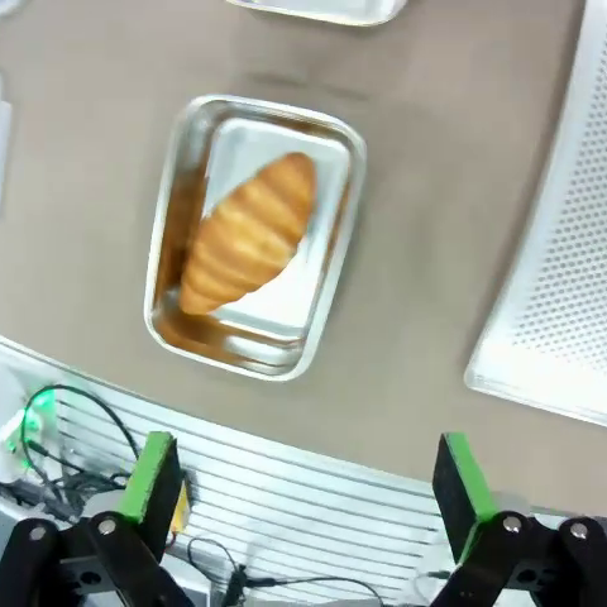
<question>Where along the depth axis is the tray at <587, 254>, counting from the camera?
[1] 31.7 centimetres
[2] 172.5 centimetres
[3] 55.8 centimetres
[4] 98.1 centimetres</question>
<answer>1</answer>
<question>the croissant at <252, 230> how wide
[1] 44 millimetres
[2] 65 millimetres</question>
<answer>2</answer>
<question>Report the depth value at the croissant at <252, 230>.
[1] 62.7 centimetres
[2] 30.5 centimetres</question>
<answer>2</answer>
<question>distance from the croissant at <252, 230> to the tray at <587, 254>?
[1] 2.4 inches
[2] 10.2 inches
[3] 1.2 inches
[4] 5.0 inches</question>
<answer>2</answer>
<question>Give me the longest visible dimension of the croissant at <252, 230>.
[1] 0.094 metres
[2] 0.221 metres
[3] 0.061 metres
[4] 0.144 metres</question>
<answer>4</answer>
